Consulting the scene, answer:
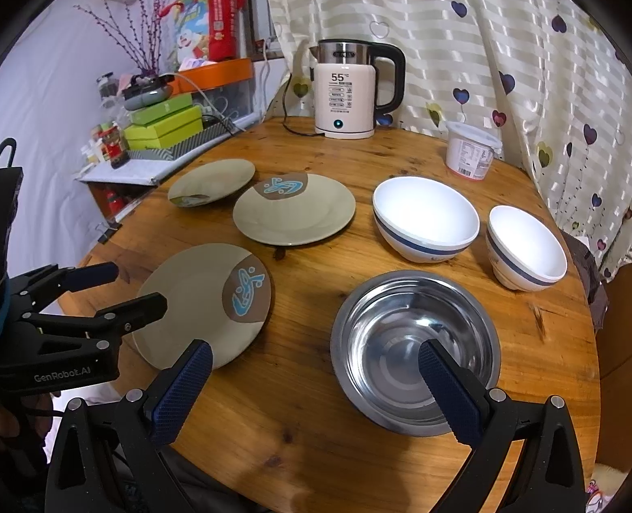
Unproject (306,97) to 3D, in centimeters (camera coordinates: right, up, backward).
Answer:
(-2.9, 50.4, -67.6)

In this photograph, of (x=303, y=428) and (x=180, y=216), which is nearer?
(x=303, y=428)

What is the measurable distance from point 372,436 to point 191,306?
7.75 inches

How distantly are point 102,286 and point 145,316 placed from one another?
0.698 ft

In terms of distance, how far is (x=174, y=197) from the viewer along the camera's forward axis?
1.115ft

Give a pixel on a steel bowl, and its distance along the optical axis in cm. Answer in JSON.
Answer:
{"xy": [412, 351], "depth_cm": 18.3}

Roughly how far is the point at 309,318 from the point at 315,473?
13.0cm

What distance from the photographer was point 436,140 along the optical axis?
545 mm

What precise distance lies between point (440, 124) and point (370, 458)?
73.3 centimetres

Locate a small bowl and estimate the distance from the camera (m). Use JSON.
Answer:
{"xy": [525, 246], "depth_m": 0.221}

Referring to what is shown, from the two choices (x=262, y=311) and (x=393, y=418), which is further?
(x=262, y=311)

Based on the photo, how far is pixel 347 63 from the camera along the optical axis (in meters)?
0.403

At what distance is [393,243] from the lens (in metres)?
0.223

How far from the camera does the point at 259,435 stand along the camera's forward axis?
142mm

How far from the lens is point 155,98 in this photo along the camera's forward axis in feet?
1.499

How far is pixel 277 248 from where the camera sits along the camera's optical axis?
27.3cm

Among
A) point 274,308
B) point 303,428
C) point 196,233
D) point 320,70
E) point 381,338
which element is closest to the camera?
point 303,428

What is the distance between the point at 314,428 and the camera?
0.147 m

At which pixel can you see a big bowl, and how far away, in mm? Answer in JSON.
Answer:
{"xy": [426, 217], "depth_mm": 249}

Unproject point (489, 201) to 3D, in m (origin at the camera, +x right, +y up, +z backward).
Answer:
(0.299, 0.099, -0.347)
